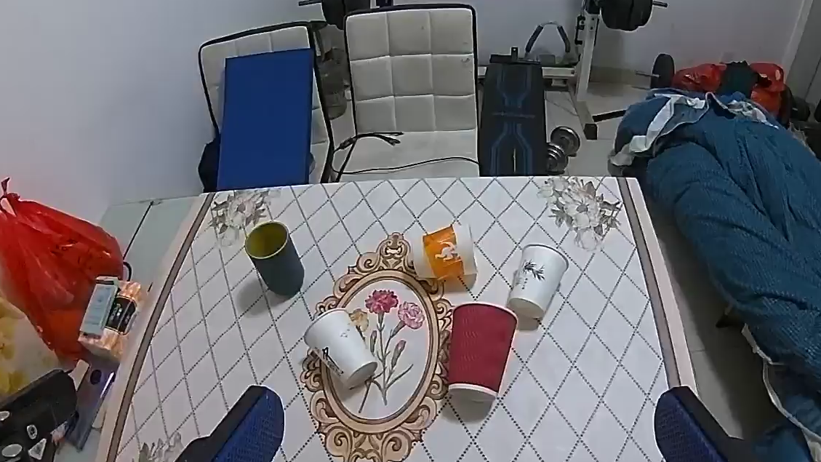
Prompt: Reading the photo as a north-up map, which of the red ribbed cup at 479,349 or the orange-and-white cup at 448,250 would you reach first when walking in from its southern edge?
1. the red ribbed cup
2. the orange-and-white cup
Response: 1

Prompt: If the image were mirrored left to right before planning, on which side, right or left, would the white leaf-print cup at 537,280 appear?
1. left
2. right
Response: 1

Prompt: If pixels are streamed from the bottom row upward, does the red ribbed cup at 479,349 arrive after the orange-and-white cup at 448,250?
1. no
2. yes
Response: 1

